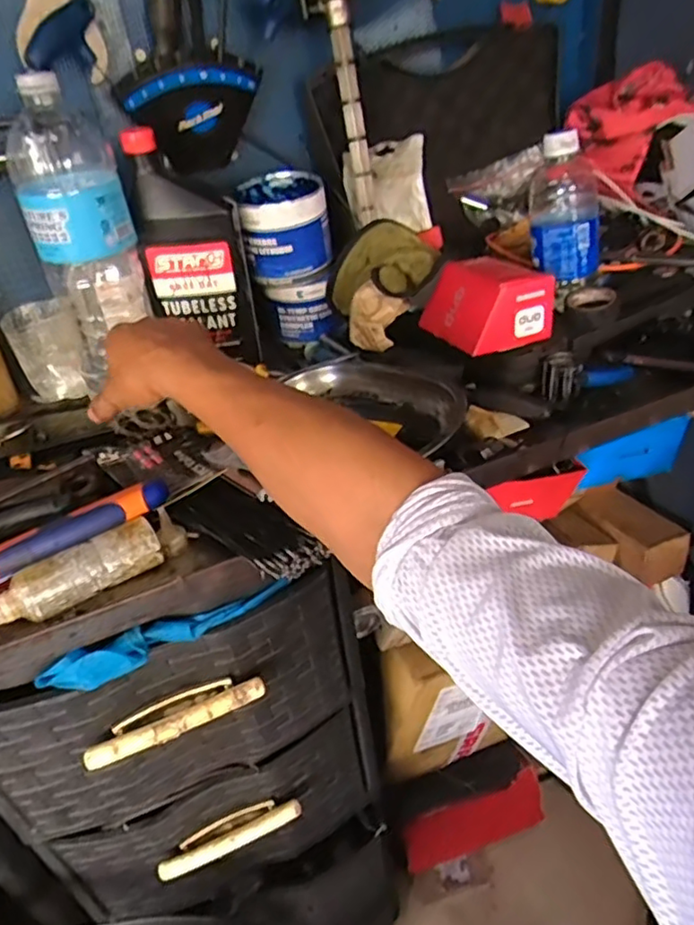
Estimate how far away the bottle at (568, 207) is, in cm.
60.5
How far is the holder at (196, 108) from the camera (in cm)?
64.4
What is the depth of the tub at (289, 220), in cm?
69.9
